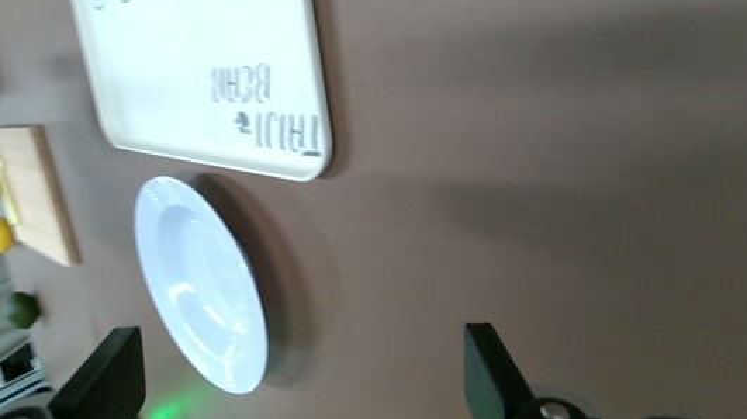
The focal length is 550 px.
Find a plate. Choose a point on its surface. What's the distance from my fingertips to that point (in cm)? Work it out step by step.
Where the fingertips would meet: at (305, 332), depth ≈ 16.4 cm
Plate: at (199, 284), depth ≈ 57.0 cm
Ahead = object depth - fingertip depth = 57.0 - 16.4 = 40.6 cm
Right of the fingertips ≈ -13.8 cm
Down from the fingertips ≈ 9.8 cm
Total distance = √(ahead² + right² + down²) = √(40.6² + (-13.8)² + 9.8²) = 44.0 cm
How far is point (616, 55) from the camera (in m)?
0.23
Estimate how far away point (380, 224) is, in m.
0.37
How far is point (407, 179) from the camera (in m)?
0.34
